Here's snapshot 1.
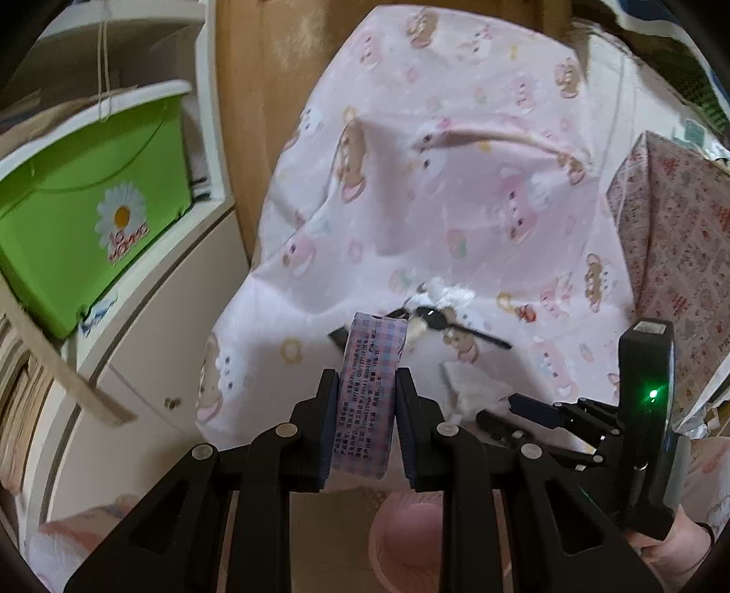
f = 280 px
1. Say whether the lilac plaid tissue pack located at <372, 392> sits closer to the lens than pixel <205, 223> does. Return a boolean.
true
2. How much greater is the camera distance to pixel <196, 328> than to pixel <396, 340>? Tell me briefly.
Looks like 35.5 cm.
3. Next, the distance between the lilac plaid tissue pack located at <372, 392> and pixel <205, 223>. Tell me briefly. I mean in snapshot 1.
roughly 50.3 cm
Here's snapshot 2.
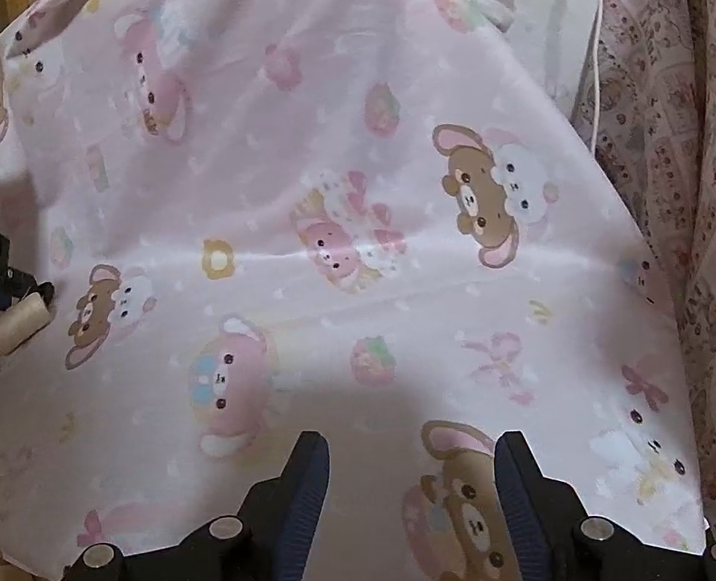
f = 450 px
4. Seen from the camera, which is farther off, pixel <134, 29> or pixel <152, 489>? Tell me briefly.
Pixel <134, 29>, by depth.
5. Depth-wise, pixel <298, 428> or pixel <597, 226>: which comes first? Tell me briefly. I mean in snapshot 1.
Pixel <298, 428> is nearer.
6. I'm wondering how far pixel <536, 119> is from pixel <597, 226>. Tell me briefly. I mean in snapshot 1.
Straight line: 19.7 cm.
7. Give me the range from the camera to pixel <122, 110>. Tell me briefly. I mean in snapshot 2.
23.3 cm.
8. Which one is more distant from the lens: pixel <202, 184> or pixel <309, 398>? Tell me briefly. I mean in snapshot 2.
That would be pixel <202, 184>.
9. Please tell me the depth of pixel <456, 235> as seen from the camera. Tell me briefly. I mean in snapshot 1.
I'd estimate 28.5 cm.
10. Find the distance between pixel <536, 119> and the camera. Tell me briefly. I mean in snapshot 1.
Roughly 31.2 cm from the viewpoint.
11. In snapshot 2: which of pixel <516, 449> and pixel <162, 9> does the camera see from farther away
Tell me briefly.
Pixel <162, 9>.
